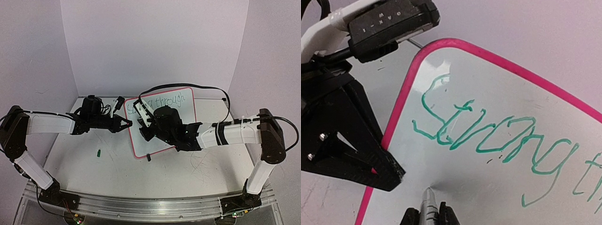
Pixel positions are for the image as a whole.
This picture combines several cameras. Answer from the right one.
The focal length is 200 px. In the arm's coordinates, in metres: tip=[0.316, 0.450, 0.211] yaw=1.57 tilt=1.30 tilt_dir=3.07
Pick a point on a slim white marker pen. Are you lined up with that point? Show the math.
Slim white marker pen: at (429, 208)
Spot straight below the gripper: (432, 216)
Gap right in the picture ≈ -0.003 m
Gap up in the picture ≈ 0.002 m
Picture right, in the arm's axes = (cos(yaw), sin(yaw)) = (cos(1.57), sin(1.57)) = (0.001, 1.000)
Picture up, in the arm's axes = (-sin(yaw), cos(yaw)) = (-1.000, 0.001)
Move = gap right × picture right + gap up × picture up = -0.003 × (0.001, 1.000) + 0.002 × (-1.000, 0.001) = (-0.002, -0.003) m
Goal = tip + move = (0.316, 0.450) + (-0.002, -0.003) = (0.314, 0.447) m
Length of the move = √((-0.002)² + (-0.003)²) = 0.004 m
Lined up (within 0.02 m)? 0.004 < 0.02, so yes
